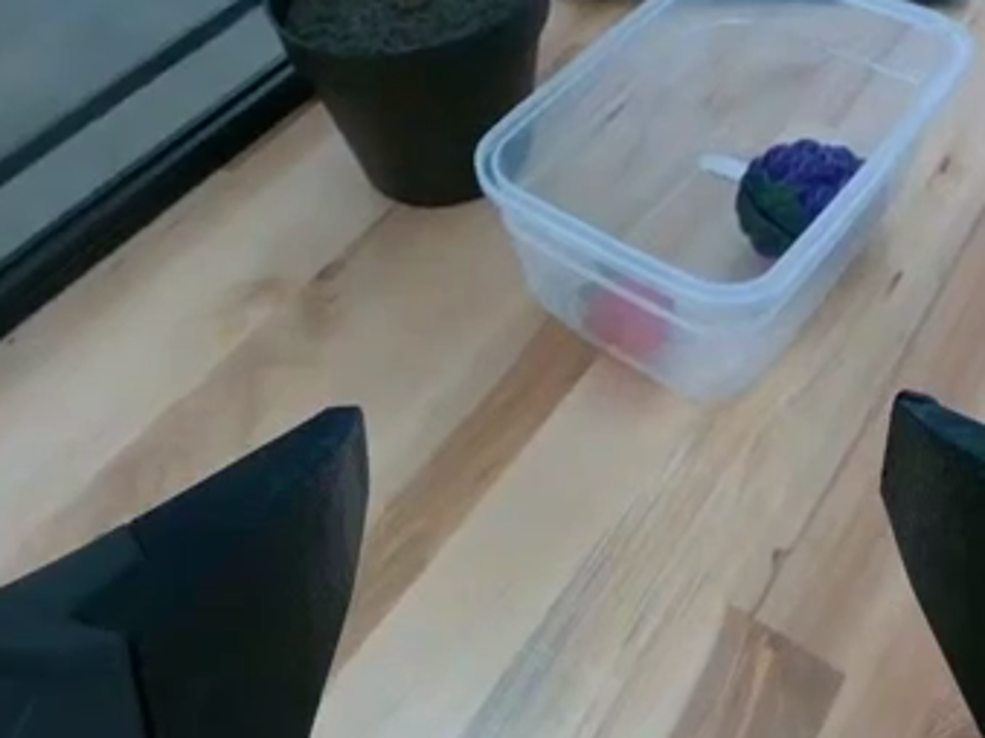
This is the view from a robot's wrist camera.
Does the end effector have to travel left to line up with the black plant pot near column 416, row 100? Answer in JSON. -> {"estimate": true}
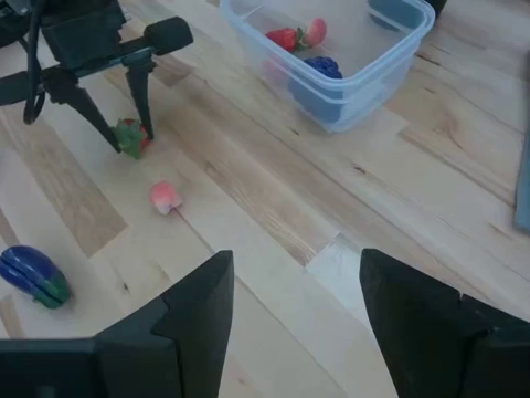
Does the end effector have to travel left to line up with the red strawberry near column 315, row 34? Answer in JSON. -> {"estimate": false}
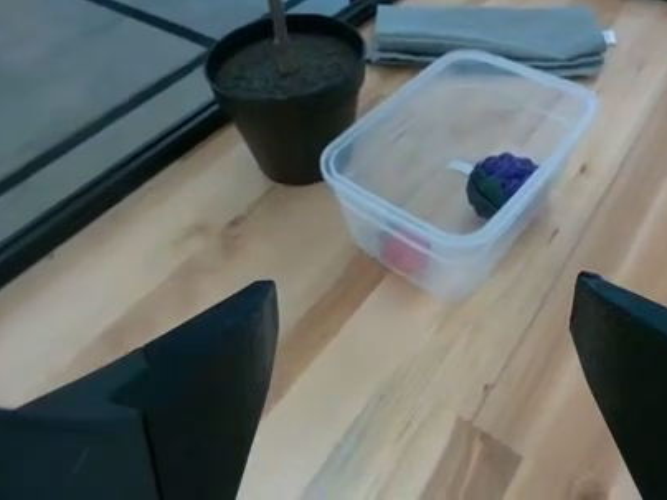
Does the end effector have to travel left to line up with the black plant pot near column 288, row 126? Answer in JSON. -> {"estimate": true}
